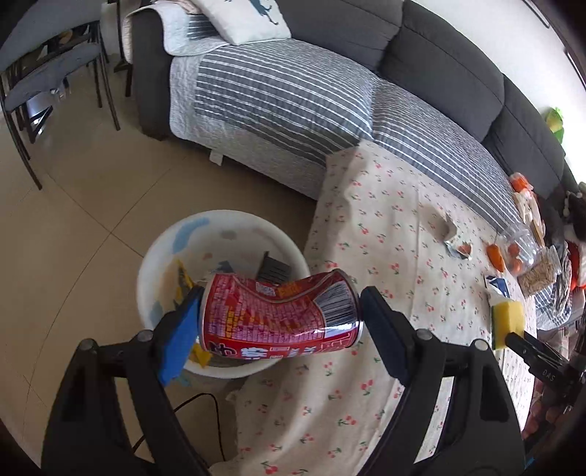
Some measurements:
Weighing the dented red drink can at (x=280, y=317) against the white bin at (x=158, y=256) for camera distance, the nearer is the dented red drink can.
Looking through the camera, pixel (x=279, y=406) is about 16.2 cm away.
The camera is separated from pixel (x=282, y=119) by 46.1 cm.
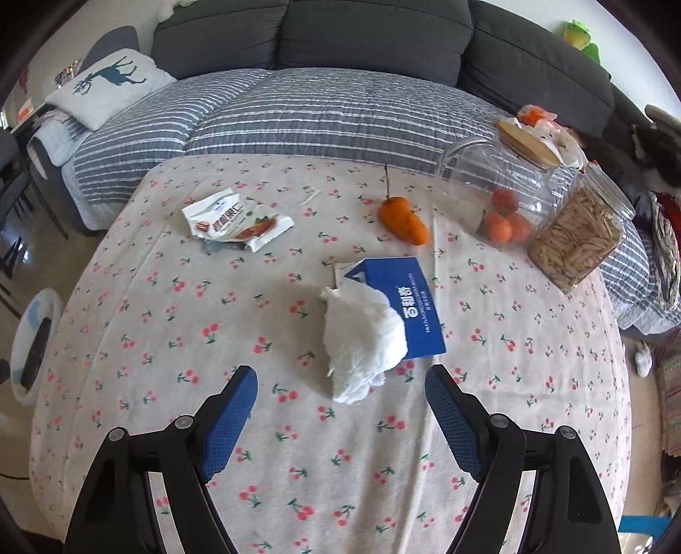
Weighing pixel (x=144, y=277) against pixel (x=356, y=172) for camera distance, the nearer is pixel (x=144, y=277).
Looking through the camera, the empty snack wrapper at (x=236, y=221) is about 24.7 cm away.
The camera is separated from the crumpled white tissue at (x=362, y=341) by 15.1 cm.
